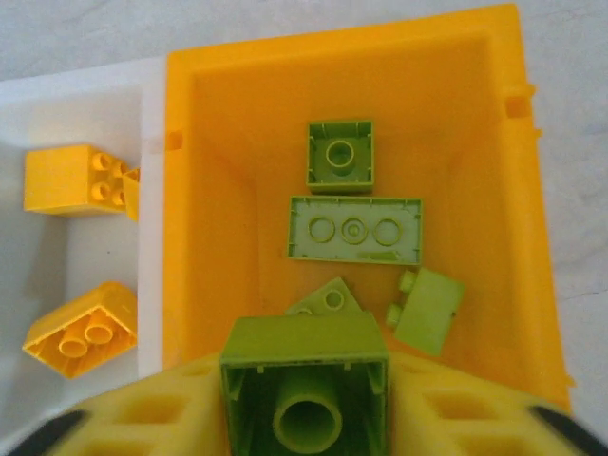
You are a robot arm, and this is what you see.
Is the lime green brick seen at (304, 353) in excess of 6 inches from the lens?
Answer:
no
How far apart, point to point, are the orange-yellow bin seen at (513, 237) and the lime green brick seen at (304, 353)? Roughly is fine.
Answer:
3 inches
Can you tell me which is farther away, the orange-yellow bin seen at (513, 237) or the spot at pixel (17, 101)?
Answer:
the spot at pixel (17, 101)
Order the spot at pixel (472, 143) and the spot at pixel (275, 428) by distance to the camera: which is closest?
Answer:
the spot at pixel (275, 428)
